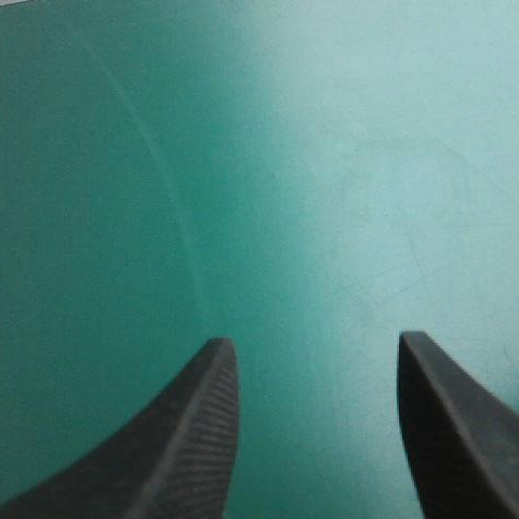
Is the fingertip distance to the smooth teal-green cover @ <306, 181> shorter than 50 cm?
yes
